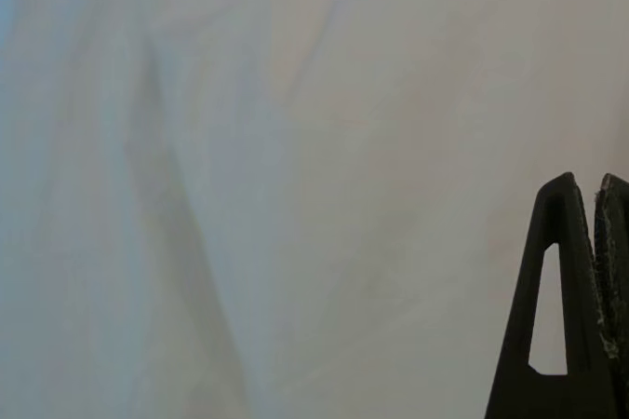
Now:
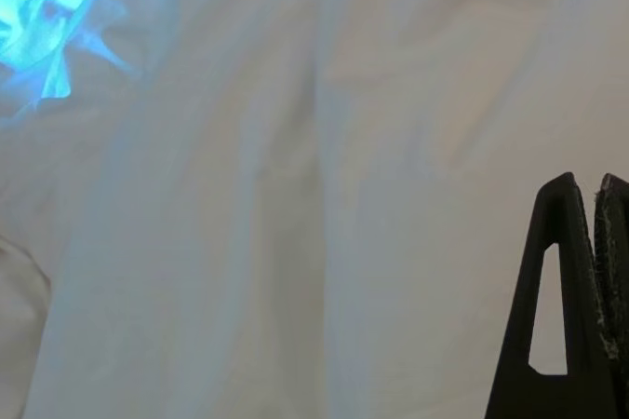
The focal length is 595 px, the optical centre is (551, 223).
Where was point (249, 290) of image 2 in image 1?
[152, 274]
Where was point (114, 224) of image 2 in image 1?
[11, 233]
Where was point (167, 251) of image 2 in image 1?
[67, 250]
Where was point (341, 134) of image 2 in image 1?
[194, 91]
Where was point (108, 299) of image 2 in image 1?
[26, 309]
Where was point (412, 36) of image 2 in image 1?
out of view
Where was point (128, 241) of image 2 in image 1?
[29, 247]
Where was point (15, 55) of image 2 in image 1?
out of view
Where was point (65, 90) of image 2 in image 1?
out of view
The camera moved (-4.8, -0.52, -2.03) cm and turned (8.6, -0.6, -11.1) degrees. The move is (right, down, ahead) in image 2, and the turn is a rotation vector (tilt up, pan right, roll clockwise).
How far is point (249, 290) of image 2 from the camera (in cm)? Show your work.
Same point in image 1: (152, 274)
Lens distortion: small
With the camera's turn undone = (152, 274) rotated by (-8.6, 0.6, 11.1) degrees = (144, 286)
Parallax in x = 144 − 249 = -105 px
Pixels from centre = 144 − 551 = -407 px
Depth = (focal length × move right − pixels from centre × move ahead) ÷ parallax = (595 × (-4.8) − (-407) × (-2.03)) ÷ (-105) = (-2856 − 826.21) ÷ (-105) = -3682.21 ÷ (-105) = 35.1 cm
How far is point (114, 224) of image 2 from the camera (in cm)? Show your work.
Same point in image 1: (11, 233)
Lens distortion: too large to triangulate
Depth by eye ≈ 41.8 cm
